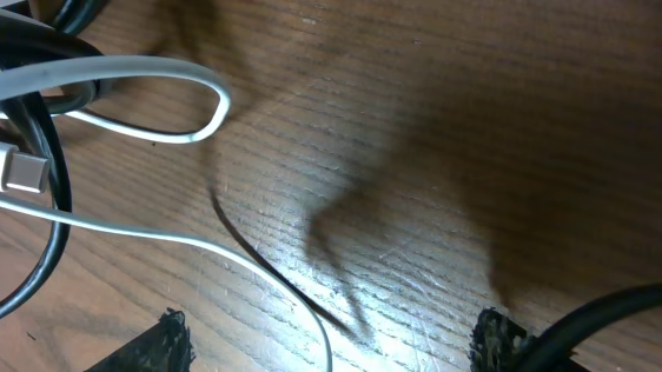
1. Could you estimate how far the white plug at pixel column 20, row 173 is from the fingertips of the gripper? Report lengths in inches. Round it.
4 in.
